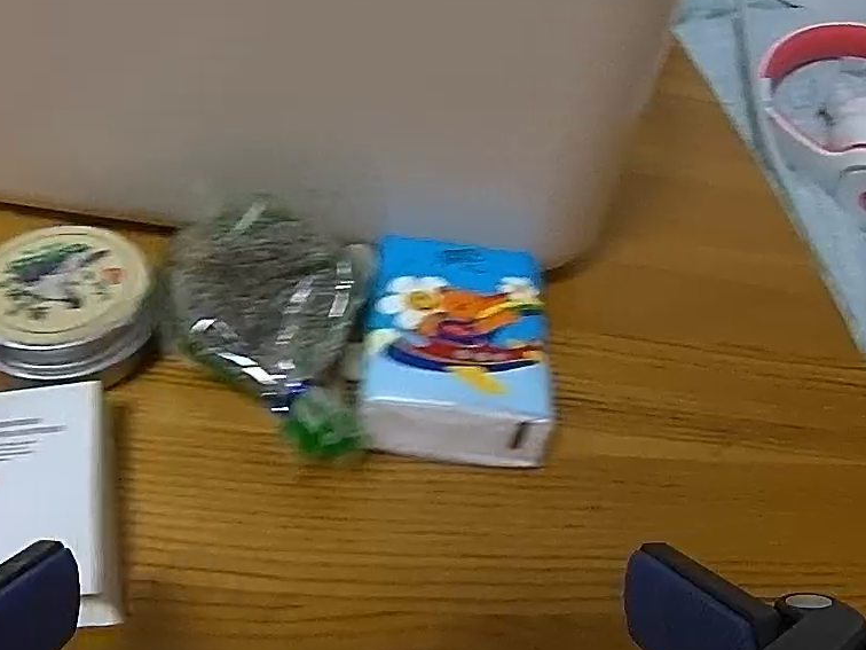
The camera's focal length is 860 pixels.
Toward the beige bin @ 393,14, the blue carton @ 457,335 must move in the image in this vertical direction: up.
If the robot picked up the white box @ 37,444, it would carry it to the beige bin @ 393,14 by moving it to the right in the frame.
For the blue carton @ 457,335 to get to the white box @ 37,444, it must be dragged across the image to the left.
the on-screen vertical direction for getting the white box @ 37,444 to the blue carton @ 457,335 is up
